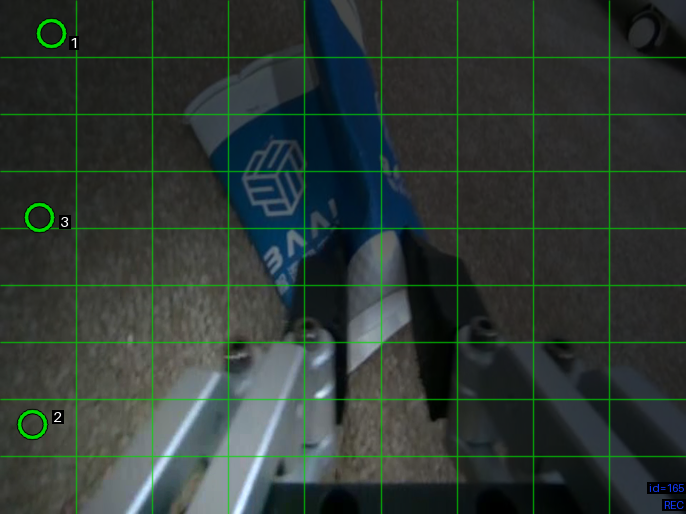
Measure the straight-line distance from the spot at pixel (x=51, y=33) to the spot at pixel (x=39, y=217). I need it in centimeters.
8.0 cm

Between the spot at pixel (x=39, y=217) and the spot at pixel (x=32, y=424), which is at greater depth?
the spot at pixel (x=39, y=217)

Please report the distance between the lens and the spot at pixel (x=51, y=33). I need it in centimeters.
15.6 cm

